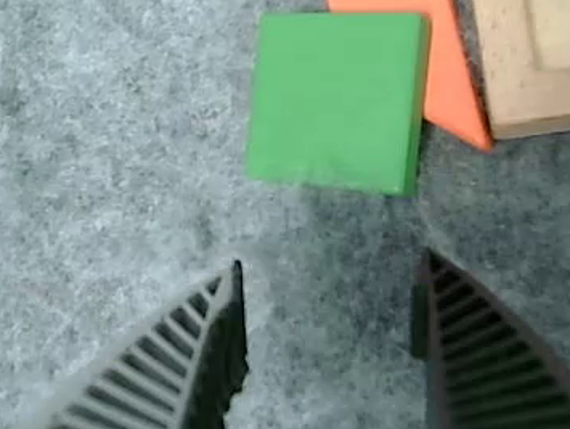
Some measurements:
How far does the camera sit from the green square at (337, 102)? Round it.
0.14m.
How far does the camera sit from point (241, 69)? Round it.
0.16m.
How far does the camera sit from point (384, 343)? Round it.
0.14m.
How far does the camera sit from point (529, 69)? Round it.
0.14m.
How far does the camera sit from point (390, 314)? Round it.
0.14m.
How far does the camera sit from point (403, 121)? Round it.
0.14m.
